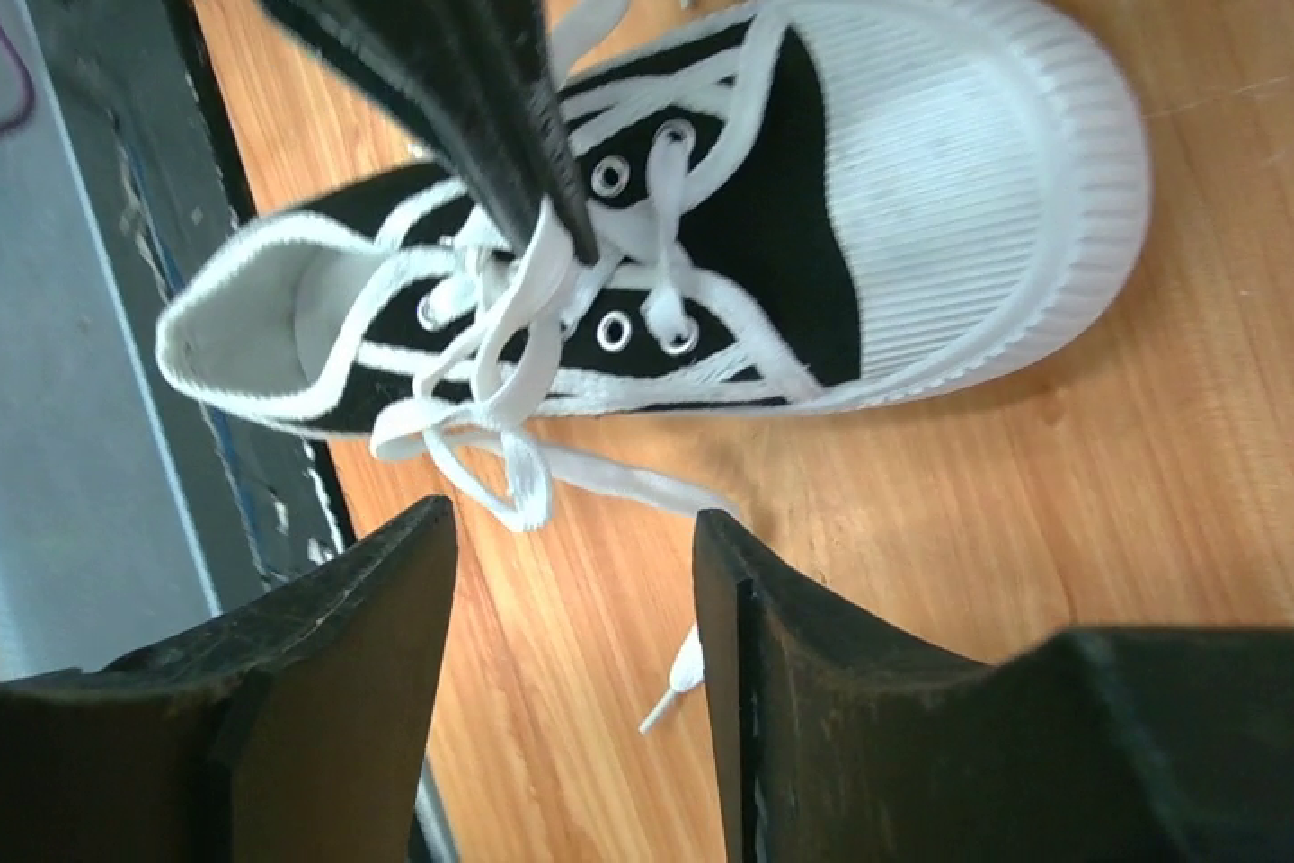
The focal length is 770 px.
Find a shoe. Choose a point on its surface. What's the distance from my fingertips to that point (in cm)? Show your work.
Where the fingertips would meet: pixel (570, 520), depth ≈ 14.9 cm
Shoe: pixel (865, 162), depth ≈ 14.5 cm
Ahead = object depth − fingertip depth = 14.5 − 14.9 = -0.4 cm
Right of the fingertips ≈ 5.6 cm
Down from the fingertips ≈ -6.8 cm
Total distance = √(ahead² + right² + down²) = √((-0.4)² + 5.6² + (-6.8)²) = 8.8 cm
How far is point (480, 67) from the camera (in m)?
0.115
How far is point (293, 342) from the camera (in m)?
0.262
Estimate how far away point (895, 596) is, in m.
0.197
